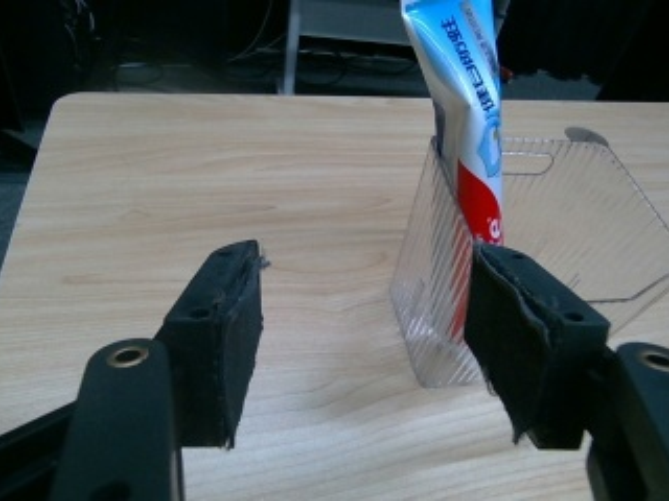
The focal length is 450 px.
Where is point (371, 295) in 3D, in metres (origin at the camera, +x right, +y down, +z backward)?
(0.024, 0.030, -0.307)

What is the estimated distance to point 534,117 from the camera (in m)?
0.531

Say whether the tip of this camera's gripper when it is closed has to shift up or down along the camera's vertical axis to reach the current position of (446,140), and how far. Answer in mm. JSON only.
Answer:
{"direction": "up", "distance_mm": 58}

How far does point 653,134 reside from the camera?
0.550 meters

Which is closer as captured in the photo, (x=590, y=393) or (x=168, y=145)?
(x=590, y=393)

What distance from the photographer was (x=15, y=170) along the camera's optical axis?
118.4cm

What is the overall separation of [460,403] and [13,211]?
121.1 centimetres

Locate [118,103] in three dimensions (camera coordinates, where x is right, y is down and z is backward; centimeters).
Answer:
(-20.3, -13.8, -41.5)

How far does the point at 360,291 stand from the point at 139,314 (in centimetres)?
14.1

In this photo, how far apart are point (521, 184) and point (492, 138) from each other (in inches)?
3.30

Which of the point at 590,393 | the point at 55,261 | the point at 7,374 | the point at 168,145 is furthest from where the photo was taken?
the point at 168,145

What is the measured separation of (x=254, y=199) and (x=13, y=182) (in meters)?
1.118

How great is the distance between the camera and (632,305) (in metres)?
0.225

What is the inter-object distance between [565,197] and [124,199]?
0.986ft

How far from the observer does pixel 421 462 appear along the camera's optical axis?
23.6cm

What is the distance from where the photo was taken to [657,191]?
46.1 centimetres

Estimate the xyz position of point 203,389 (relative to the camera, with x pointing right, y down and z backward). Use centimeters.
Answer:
(-2.1, 2.2, -7.2)

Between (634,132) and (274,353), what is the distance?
0.522 metres

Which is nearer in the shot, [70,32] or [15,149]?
[15,149]

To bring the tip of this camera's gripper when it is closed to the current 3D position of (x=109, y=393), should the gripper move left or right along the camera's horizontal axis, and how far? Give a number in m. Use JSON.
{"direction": "left", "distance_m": 0.036}

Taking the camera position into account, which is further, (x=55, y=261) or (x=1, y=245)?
(x=1, y=245)

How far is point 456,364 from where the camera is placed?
0.247 metres

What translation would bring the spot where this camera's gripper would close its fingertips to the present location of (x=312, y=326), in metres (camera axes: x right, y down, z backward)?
(-0.021, 0.041, -0.169)

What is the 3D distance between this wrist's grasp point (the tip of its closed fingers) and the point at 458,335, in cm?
13.0

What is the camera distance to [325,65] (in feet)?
6.403

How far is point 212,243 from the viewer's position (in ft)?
1.038

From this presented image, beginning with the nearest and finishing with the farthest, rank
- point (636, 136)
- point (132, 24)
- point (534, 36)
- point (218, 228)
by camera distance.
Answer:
1. point (218, 228)
2. point (636, 136)
3. point (132, 24)
4. point (534, 36)
